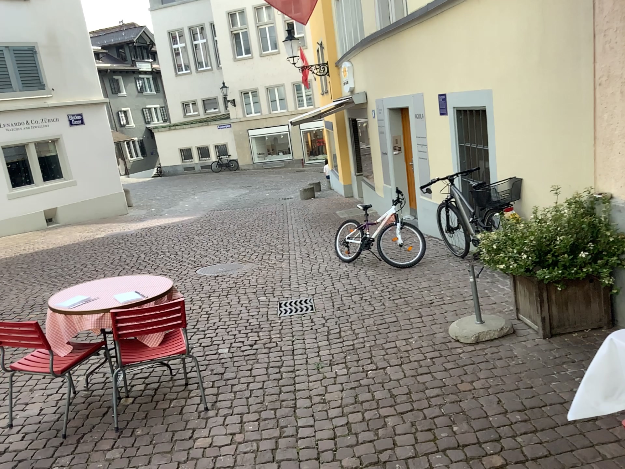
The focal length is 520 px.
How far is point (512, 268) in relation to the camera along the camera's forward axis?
381 cm

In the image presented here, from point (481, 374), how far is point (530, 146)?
7.74 feet

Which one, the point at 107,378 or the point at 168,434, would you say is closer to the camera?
the point at 168,434

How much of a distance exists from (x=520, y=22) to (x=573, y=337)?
2745 mm

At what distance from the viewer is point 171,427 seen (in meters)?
3.12

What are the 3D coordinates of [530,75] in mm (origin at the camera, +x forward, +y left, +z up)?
(4500, -1926, 1375)

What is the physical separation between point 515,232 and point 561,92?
115 centimetres

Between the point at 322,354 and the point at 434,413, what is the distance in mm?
1270

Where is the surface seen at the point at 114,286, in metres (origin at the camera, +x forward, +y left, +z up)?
(3.69, 1.36, -0.36)

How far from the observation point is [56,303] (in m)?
3.41

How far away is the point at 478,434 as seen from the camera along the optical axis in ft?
8.59

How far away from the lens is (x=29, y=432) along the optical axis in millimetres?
3184

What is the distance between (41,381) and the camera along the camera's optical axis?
399cm

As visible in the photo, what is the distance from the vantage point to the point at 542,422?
263 centimetres

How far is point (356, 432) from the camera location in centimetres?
285

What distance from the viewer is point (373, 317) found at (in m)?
4.67

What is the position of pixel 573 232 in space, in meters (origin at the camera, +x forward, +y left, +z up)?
(3.63, -1.86, 0.02)

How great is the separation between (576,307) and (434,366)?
1.10 metres

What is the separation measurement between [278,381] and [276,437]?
74cm
